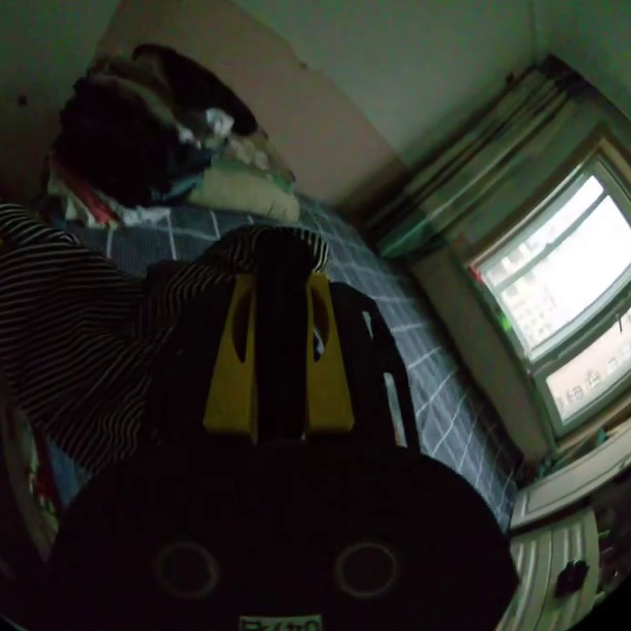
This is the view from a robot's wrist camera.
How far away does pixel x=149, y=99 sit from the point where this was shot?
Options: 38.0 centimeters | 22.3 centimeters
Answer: 38.0 centimeters
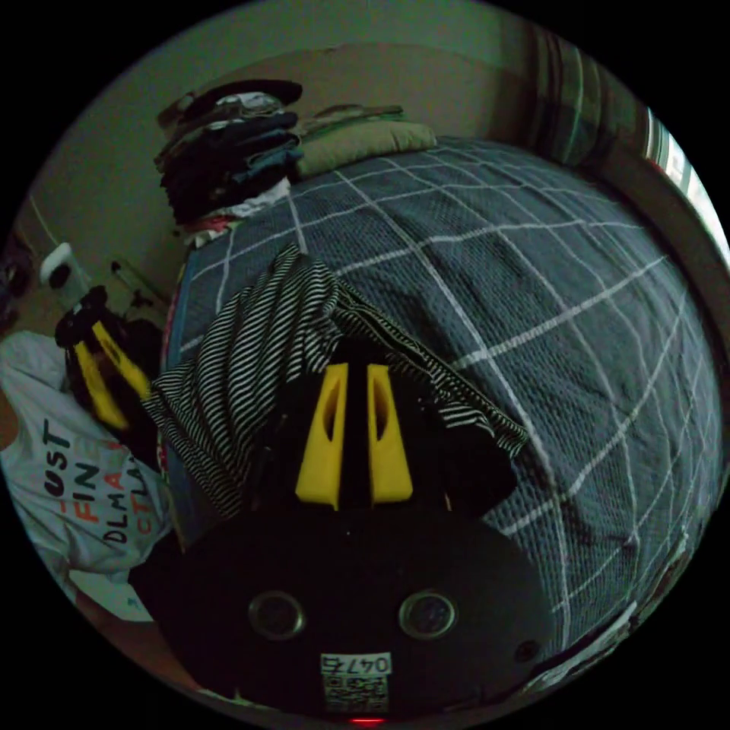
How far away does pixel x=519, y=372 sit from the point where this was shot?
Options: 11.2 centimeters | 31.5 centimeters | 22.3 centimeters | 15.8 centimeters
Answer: 31.5 centimeters
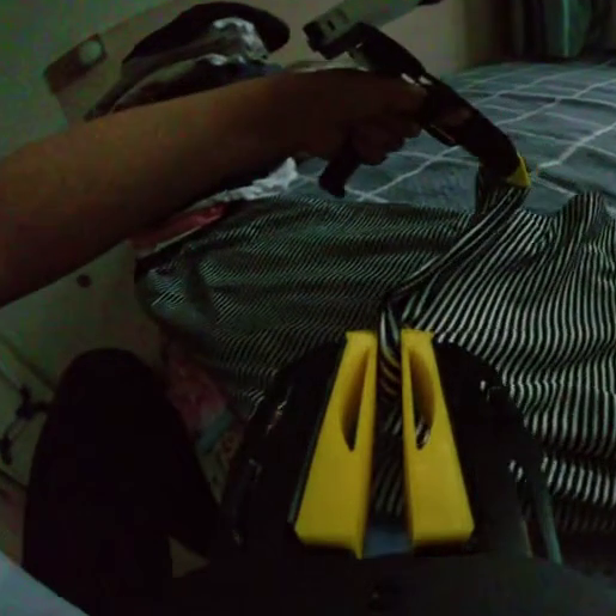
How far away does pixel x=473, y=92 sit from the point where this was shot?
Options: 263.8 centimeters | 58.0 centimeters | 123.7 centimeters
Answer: 123.7 centimeters
